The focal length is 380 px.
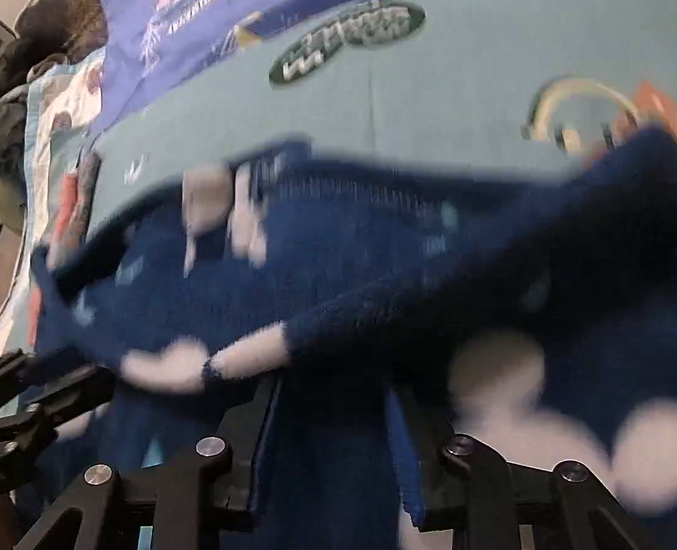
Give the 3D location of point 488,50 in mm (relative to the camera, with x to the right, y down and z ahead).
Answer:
(103, -154, 214)

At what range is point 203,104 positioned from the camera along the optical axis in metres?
0.34

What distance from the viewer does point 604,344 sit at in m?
0.10

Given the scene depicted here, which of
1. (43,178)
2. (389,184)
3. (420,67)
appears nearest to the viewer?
(389,184)

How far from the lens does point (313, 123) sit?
0.24 meters

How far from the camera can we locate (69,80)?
2.737 ft

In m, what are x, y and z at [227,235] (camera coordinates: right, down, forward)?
(-0.055, -0.019, 0.182)

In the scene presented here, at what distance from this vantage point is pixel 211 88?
352 mm

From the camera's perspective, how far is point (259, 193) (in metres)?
0.18

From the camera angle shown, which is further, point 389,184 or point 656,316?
point 389,184

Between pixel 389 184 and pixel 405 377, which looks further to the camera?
pixel 389 184

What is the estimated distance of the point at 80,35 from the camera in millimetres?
841

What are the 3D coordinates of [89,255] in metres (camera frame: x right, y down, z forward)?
(-0.177, -0.014, 0.230)

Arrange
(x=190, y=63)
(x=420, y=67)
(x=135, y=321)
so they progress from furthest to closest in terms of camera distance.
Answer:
(x=190, y=63) → (x=420, y=67) → (x=135, y=321)

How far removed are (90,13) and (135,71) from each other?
1.515 feet

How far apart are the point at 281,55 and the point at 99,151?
39.4 centimetres

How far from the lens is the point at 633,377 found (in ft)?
0.31

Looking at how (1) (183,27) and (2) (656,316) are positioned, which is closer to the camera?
(2) (656,316)

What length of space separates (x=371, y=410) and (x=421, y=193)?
0.09 meters

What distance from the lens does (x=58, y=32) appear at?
32.37 inches

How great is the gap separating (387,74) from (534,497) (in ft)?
0.84

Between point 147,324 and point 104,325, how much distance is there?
0.04 metres

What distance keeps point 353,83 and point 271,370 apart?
0.21m
